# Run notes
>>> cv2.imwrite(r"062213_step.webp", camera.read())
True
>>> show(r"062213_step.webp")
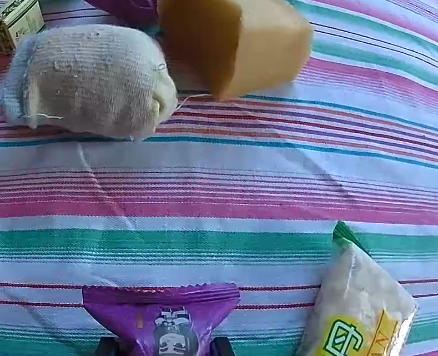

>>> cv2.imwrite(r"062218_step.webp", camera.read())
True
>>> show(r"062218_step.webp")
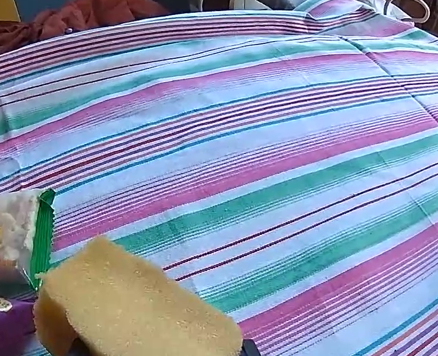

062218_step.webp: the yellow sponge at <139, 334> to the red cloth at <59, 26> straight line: 38.5 centimetres
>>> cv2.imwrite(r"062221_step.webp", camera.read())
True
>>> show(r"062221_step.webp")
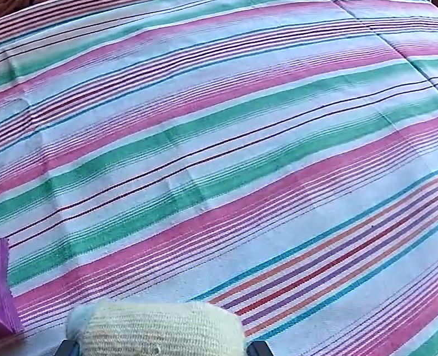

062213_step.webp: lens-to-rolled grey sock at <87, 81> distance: 13.0 centimetres
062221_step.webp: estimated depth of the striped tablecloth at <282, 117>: 22.4 centimetres
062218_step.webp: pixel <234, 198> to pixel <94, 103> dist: 13.3 centimetres
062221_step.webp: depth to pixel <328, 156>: 20.5 centimetres
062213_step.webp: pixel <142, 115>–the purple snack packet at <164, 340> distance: 8.9 centimetres
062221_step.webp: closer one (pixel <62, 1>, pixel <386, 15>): Pixel <62, 1>
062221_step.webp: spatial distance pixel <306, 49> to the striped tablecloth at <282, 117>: 9.6 centimetres
